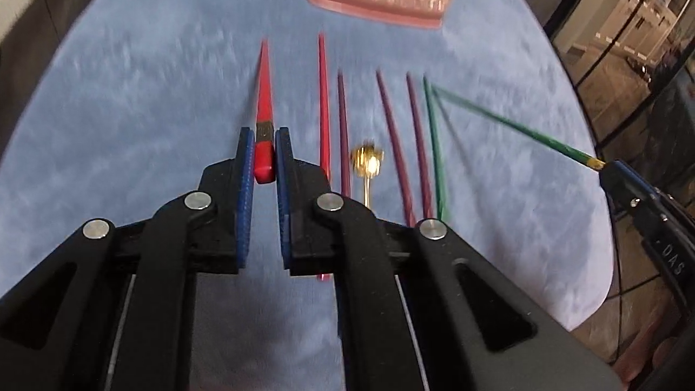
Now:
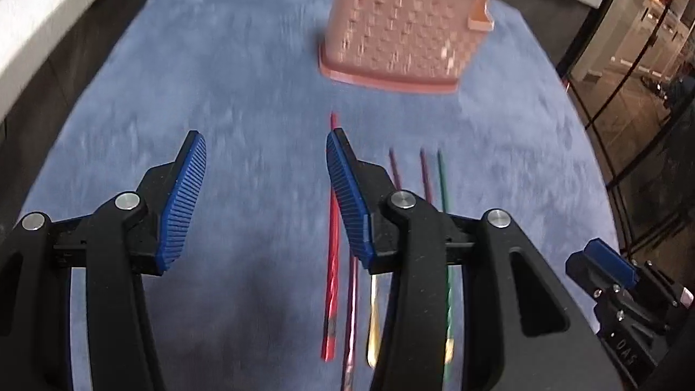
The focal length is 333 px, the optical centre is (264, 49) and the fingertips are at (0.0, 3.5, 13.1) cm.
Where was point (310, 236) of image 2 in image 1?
[300, 147]
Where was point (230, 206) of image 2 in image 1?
[221, 116]
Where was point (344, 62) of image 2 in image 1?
out of view
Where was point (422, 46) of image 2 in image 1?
out of view
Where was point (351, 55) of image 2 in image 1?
out of view
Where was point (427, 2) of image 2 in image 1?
out of view
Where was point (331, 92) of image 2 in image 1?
[319, 16]
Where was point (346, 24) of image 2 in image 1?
out of view
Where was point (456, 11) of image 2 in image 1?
out of view
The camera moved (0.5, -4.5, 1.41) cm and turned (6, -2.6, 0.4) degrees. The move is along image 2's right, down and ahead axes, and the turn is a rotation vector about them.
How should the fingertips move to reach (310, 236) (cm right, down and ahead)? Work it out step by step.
Same point in image 1: (300, 147)
Lens distortion: too large to triangulate
Depth by eye ~ 24.0 cm
Right of the camera ~ 3.7 cm
Down from the camera ~ 15.3 cm
From the fingertips = (right, down, depth) - fingertips = (3.7, 15.3, 24.0) - (0.0, 3.5, 13.1) = (3.7, 11.8, 10.9) cm
Between the fingers? no
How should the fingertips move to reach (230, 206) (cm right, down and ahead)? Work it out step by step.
Same point in image 1: (221, 116)
Lens distortion: too large to triangulate
Depth by eye ~ 25.6 cm
Right of the camera ~ -2.9 cm
Down from the camera ~ 13.1 cm
From the fingertips = (right, down, depth) - fingertips = (-2.9, 13.1, 25.6) - (0.0, 3.5, 13.1) = (-2.9, 9.6, 12.5) cm
Between the fingers? no
